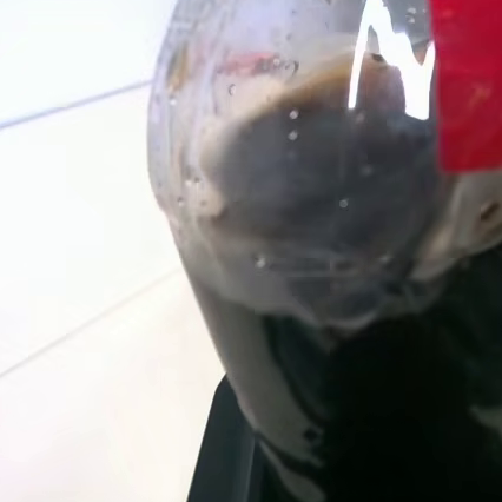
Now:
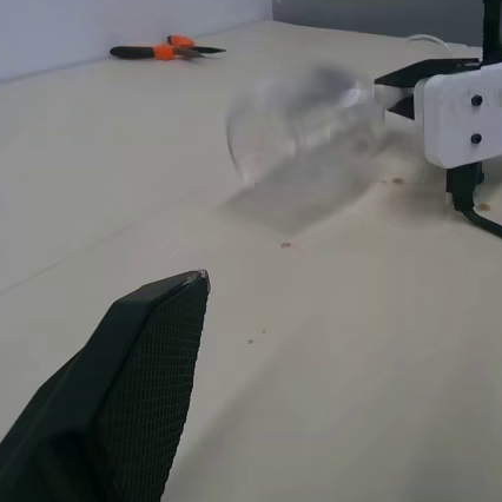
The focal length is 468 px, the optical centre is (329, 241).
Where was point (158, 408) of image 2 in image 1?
on the gripper
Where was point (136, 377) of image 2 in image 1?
on the gripper
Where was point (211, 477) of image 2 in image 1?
out of view
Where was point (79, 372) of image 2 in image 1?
on the gripper
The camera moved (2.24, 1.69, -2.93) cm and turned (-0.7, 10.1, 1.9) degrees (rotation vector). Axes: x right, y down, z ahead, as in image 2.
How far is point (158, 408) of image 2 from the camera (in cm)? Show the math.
Match in image 1: it moves with the camera, so can't triangulate
Depth by eye ≈ 7.4 cm
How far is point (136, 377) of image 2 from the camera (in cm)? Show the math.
Match in image 1: it moves with the camera, so can't triangulate
Depth by eye ≈ 6.7 cm
